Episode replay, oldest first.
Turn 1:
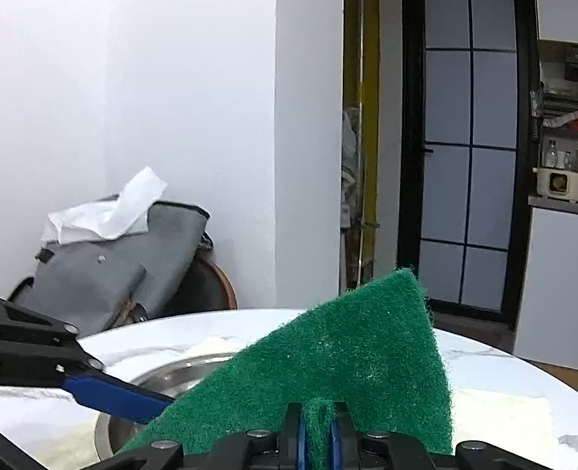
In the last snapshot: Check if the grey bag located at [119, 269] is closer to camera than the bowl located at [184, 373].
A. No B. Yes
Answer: A. No
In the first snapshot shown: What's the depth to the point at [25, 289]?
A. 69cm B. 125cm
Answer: A. 69cm
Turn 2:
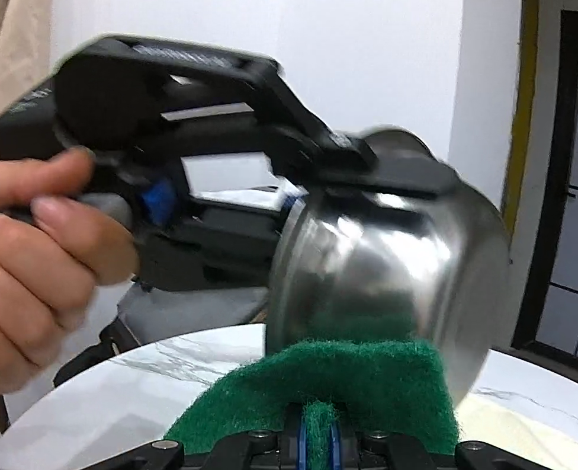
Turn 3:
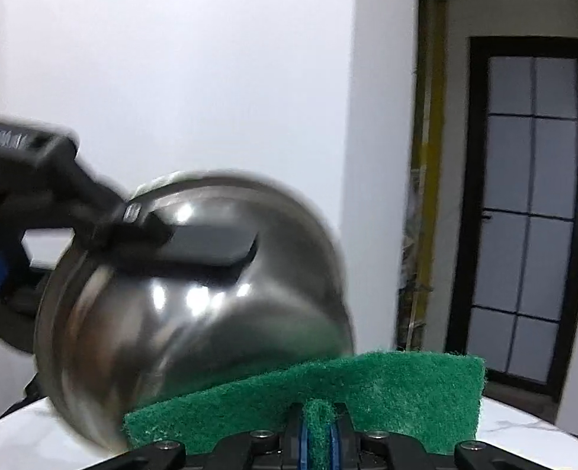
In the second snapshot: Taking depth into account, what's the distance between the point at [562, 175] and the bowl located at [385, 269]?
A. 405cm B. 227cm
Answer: B. 227cm
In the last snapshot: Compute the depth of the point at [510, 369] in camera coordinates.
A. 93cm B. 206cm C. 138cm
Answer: B. 206cm
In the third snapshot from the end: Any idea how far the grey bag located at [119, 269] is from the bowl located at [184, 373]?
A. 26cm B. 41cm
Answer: B. 41cm
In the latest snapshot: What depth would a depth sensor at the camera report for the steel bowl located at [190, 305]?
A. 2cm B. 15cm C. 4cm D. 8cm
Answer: B. 15cm
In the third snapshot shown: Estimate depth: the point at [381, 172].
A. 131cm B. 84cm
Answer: B. 84cm
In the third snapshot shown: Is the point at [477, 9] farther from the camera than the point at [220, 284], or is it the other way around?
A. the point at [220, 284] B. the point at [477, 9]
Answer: B. the point at [477, 9]
